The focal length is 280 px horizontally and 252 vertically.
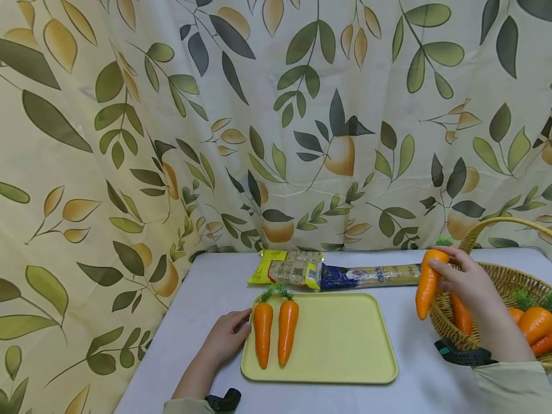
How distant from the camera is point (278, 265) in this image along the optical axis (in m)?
0.754

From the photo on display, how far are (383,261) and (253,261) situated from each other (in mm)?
383

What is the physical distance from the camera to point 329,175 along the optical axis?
703 millimetres

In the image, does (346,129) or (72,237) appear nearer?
(72,237)

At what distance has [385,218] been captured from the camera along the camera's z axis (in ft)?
2.427

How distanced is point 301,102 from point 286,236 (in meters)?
0.413

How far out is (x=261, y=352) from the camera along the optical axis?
56.6 cm

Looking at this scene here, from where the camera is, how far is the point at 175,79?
1.925 ft

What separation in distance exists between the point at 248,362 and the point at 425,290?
38.2cm

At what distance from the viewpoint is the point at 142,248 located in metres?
0.605

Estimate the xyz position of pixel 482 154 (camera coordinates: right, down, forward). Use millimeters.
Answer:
(477, -134, 632)

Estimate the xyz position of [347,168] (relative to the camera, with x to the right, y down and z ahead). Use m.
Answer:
(0.180, -0.107, 0.687)

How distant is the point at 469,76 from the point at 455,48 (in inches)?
2.68

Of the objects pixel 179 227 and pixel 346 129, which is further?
pixel 179 227

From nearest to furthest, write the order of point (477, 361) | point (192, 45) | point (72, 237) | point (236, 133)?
point (477, 361), point (72, 237), point (192, 45), point (236, 133)

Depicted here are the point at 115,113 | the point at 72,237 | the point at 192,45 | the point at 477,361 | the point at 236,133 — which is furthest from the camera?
the point at 236,133

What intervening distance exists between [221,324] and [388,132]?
1.990 feet

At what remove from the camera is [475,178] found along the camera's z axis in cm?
66.4

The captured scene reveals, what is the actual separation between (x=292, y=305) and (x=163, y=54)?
2.166 ft

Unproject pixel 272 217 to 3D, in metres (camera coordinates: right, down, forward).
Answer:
(-0.011, 0.034, 0.800)

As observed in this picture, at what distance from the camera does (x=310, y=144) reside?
0.655 meters

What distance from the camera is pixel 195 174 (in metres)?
0.767

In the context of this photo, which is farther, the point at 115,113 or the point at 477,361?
the point at 115,113
